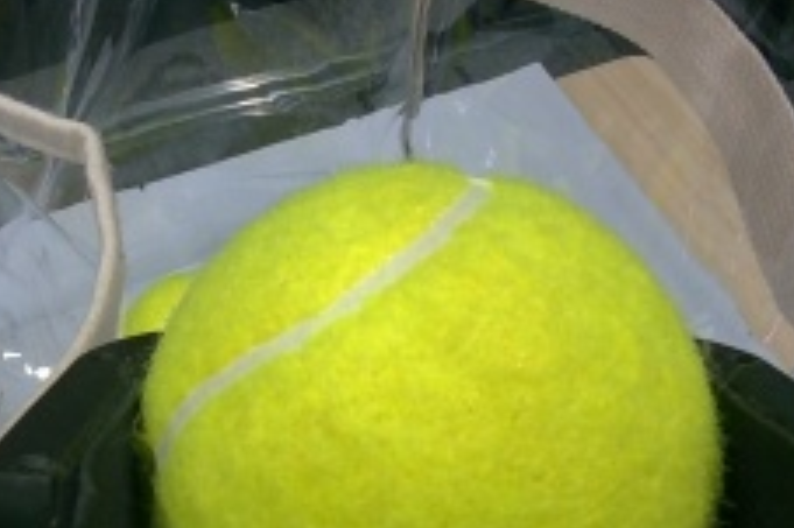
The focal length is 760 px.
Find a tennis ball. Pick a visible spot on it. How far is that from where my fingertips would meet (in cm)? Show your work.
Where the fingertips would meet: pixel (408, 382), depth ≈ 11.2 cm
Tennis ball: pixel (431, 452), depth ≈ 6.6 cm
Ahead = object depth - fingertip depth = 6.6 - 11.2 = -4.6 cm
Right of the fingertips ≈ -0.2 cm
Down from the fingertips ≈ 0.3 cm
Straight-line distance = sqrt(ahead^2 + right^2 + down^2) = sqrt((-4.6)^2 + (-0.2)^2 + 0.3^2) = 4.6 cm
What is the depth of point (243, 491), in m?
0.071
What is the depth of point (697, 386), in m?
0.079
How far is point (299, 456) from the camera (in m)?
0.068
